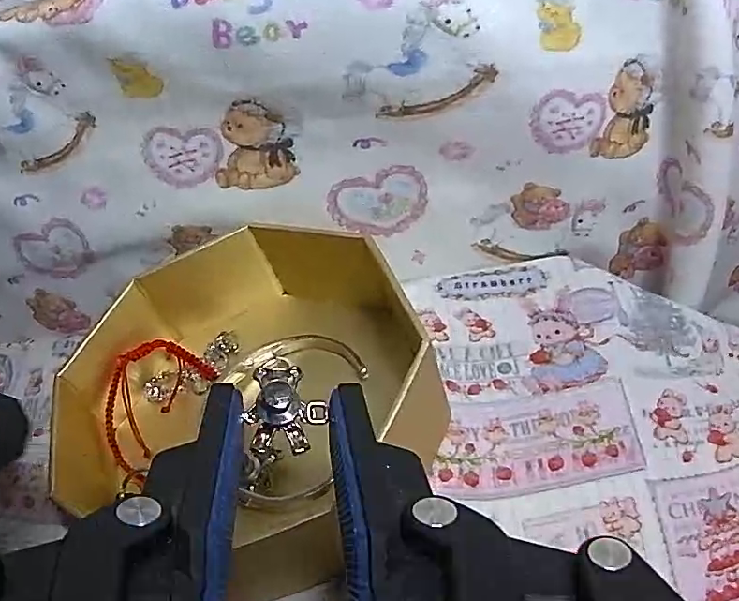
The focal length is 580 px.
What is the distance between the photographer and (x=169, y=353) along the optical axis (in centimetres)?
20.7

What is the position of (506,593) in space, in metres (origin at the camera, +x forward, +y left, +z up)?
(0.065, -0.018, -0.037)

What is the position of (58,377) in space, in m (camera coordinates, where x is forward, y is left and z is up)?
(0.173, 0.104, -0.028)

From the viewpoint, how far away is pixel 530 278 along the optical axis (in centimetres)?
22.1

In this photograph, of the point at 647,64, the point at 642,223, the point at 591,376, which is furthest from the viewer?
the point at 642,223

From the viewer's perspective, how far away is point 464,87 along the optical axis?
0.537 ft

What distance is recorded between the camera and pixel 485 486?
0.542 ft

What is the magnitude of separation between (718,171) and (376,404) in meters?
0.141

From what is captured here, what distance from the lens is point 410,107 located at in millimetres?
170

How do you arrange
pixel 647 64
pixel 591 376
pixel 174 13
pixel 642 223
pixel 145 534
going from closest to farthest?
pixel 145 534, pixel 174 13, pixel 647 64, pixel 591 376, pixel 642 223

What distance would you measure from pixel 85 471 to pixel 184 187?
10.3 cm

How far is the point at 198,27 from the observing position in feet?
0.469

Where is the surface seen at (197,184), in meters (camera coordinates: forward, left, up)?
(0.191, 0.060, 0.040)

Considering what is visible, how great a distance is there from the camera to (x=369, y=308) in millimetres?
212

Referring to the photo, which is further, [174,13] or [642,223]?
[642,223]

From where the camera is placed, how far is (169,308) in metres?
0.212

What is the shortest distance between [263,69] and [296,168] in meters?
0.042

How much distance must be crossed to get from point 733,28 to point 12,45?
0.233 m

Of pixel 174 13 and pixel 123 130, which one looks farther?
pixel 123 130

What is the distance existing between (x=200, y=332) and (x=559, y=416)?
0.454 ft

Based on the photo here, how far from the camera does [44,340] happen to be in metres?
0.239

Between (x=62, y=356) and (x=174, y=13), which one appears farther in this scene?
(x=62, y=356)

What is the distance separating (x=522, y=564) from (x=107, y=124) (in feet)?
0.571
